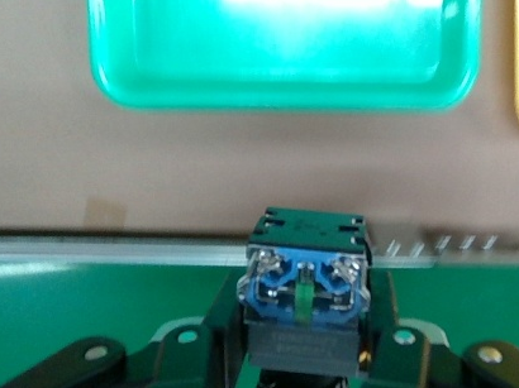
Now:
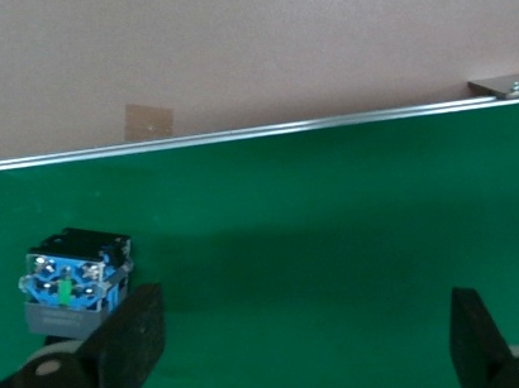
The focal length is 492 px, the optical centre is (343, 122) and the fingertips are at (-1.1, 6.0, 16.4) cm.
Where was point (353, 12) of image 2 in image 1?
[284, 158]
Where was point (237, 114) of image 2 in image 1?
[179, 218]
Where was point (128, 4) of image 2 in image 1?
[103, 122]
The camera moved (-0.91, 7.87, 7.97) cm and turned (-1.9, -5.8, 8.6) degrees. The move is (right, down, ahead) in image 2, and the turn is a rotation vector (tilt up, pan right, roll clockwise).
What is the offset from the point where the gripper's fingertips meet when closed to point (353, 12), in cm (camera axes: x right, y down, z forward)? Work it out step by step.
Match in image 1: (284, 158)
Lens distortion: small
With the camera's turn undone = (284, 158) rotated by (1.9, 5.8, -8.6) degrees = (339, 146)
Parallax in y = 146 - 12 = 134 px
Pixels from centre = 146 - 122 = 24 px
Depth = (focal length × move down - pixels from centre × move ahead) / parallax = (492 × 7.87 - 24 × 7.97) / 134 = (3872.04 - 191.28) / 134 = 3680.76 / 134 = 27.5 cm
Right of the camera = (x - centre x) × depth / focal length = (353 - 343) × 27.5 / 492 = 0.6 cm
Down from the camera = (y - centre y) × depth / focal length = (12 - 122) × 27.5 / 492 = -6.1 cm
Offset = (right, down, depth) - fingertips = (0.6, -6.1, 27.5) - (-1.1, 6.0, 16.4) = (1.7, -12.1, 11.1) cm
Is that point where the fingertips would close? no
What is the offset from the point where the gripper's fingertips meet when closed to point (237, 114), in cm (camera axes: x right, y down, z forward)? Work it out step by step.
Match in image 1: (179, 218)
Lens distortion: small
With the camera's turn undone = (179, 218) rotated by (1.9, 5.8, -8.6) degrees = (248, 218)
Parallax in y = 218 - 114 = 104 px
Pixels from centre = 218 - 122 = 96 px
Depth = (focal length × move down - pixels from centre × move ahead) / parallax = (492 × 7.87 - 96 × 7.97) / 104 = (3872.04 - 765.12) / 104 = 3106.92 / 104 = 29.9 cm
Right of the camera = (x - centre x) × depth / focal length = (237 - 343) × 29.9 / 492 = -6.4 cm
Down from the camera = (y - centre y) × depth / focal length = (114 - 122) × 29.9 / 492 = -0.5 cm
Offset = (right, down, depth) - fingertips = (-6.4, -0.5, 29.9) - (-1.1, 6.0, 16.4) = (-5.3, -6.5, 13.5) cm
Is that point where the fingertips would close? no
